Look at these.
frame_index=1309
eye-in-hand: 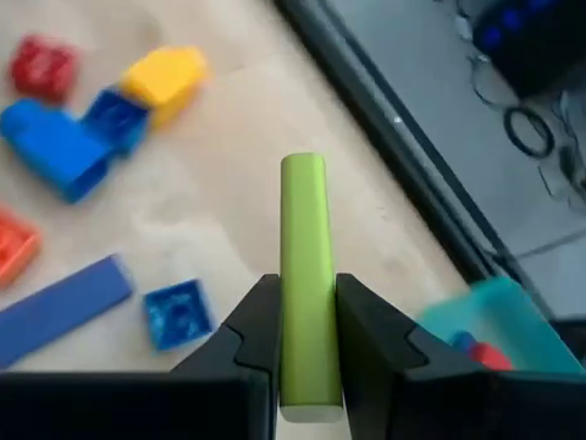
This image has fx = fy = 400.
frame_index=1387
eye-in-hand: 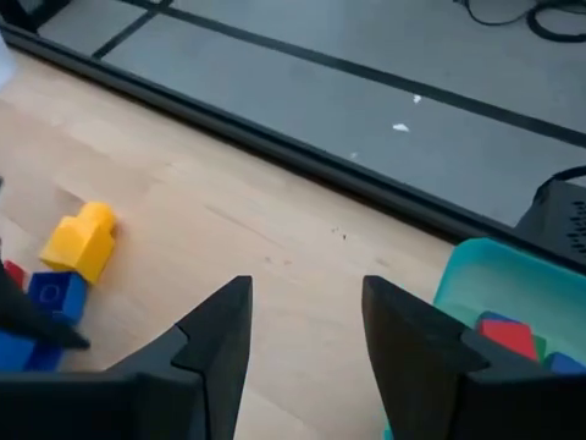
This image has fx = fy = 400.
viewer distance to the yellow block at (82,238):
27.3 cm
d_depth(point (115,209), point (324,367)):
7.3 cm
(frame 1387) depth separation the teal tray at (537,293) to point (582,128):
119.5 cm
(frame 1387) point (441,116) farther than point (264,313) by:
122.5 cm
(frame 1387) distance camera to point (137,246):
30.3 cm
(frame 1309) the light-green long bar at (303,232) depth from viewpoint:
10.7 cm
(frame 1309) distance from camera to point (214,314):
24.4 cm
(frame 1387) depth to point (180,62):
177.6 cm
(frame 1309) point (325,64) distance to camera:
34.9 cm
